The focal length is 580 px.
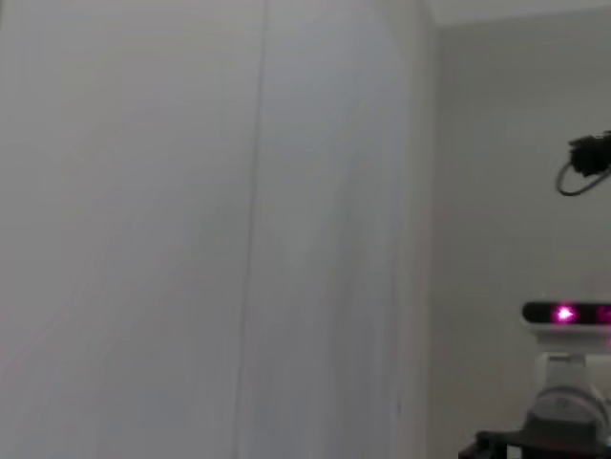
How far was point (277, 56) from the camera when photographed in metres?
0.776

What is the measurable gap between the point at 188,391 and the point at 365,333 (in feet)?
1.896

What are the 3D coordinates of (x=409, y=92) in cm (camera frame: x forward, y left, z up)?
(141.3, -26.6, 33.9)

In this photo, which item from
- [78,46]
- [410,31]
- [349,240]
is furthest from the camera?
[410,31]

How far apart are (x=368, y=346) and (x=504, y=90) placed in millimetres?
891

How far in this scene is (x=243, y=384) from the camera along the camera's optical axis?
27.77 inches

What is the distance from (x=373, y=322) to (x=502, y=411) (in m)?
0.587

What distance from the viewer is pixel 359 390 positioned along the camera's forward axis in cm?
110.2

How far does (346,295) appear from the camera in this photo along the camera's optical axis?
1.029 meters

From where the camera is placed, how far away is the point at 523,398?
1.507m

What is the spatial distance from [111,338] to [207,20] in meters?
0.347

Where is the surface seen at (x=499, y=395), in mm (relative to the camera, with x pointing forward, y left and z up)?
(1532, -523, -426)

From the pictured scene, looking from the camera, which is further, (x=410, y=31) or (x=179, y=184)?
(x=410, y=31)

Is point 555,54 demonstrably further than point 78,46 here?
Yes

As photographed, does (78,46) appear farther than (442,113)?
No

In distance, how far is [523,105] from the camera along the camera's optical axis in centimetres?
159.9

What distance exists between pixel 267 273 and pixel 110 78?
1.124 ft

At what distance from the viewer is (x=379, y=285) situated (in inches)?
47.48

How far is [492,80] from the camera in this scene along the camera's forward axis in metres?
1.642

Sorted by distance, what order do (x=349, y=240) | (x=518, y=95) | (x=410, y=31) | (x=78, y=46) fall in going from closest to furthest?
(x=78, y=46)
(x=349, y=240)
(x=410, y=31)
(x=518, y=95)

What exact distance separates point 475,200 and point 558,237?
0.229 meters

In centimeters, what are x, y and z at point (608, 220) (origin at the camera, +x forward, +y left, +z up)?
(148.9, -78.4, 3.0)

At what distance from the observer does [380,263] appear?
1.211 metres
